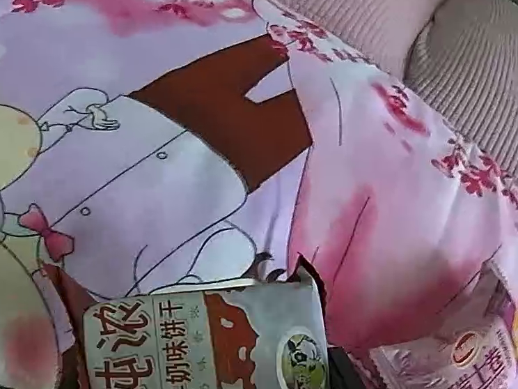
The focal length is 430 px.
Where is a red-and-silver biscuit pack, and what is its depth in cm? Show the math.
Pixel: (202, 360)
Opposite edges: (87, 380), (328, 348)
Apparent span = √((328 − 87)² + (380 − 348)²) = 243 px
Physical span ≈ 5.9 cm
Depth = focal length × physical span / apparent span = 430 × 5.9 / 243 = 10.4 cm
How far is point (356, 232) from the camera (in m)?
0.20
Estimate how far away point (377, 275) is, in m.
0.20
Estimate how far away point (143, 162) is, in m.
0.19
